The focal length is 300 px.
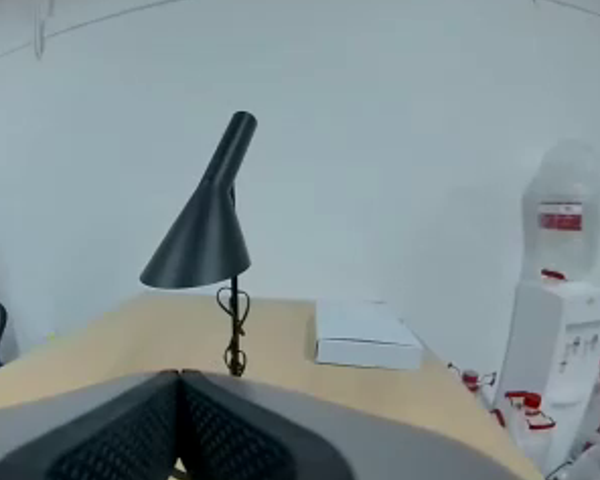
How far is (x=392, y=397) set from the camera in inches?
24.17

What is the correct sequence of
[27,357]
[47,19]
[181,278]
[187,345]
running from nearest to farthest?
[181,278]
[27,357]
[187,345]
[47,19]

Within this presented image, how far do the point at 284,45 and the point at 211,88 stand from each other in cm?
36.1

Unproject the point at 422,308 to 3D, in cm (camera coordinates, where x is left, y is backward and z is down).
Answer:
(-51.1, -130.5, 27.8)

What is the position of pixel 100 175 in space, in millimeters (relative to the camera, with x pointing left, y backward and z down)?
(897, -1180, -305)

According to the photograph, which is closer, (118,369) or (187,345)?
(118,369)

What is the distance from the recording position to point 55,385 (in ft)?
1.46

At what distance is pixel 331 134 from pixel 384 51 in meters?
0.43

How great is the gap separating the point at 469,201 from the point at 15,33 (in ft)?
8.35

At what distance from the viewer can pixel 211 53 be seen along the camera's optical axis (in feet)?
3.84

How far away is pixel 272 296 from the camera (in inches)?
49.98

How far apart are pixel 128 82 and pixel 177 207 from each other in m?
0.66

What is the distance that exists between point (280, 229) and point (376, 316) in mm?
521

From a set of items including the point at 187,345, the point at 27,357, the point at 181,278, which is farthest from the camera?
the point at 187,345

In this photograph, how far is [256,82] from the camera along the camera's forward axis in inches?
47.01

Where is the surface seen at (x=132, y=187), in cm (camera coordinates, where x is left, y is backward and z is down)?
(72.1, -119.5, -23.6)

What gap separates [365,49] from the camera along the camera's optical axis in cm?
120.9

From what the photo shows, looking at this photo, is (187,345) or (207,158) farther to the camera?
(207,158)

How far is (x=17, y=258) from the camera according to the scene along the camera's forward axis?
118.1cm

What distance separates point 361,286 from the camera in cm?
128.6

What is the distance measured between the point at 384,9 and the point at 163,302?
60.90 inches

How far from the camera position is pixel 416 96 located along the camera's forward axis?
123.6 cm
